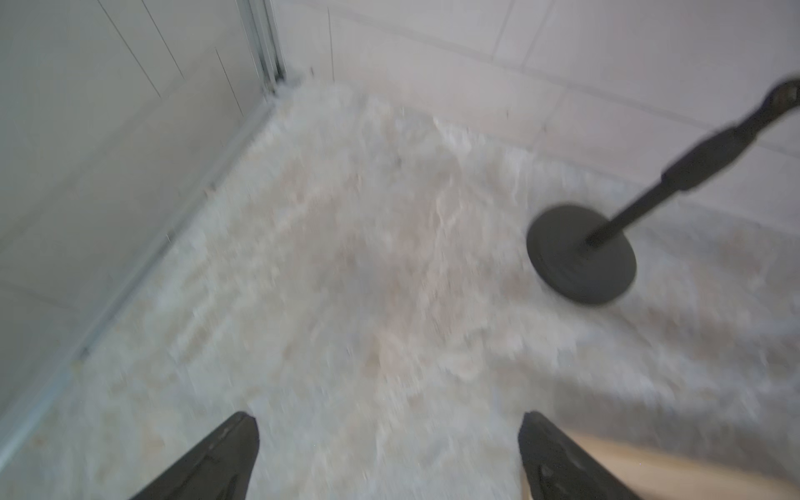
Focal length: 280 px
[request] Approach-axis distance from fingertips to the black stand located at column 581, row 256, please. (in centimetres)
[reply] Only counting the approach direction, the black stand located at column 581, row 256 is forward of the fingertip plane by 19.5 cm.
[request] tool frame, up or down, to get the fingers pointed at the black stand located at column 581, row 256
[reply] In the gripper's own frame, pointing straight at the black stand located at column 581, row 256 requires the gripper to move down.
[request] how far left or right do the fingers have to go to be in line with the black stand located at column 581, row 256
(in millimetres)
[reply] Taken left-right from the claw, the black stand located at column 581, row 256 is located 199 mm to the right.
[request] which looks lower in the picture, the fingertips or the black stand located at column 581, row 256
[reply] The fingertips are lower in the picture.
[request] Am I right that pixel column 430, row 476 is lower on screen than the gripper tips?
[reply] Yes.
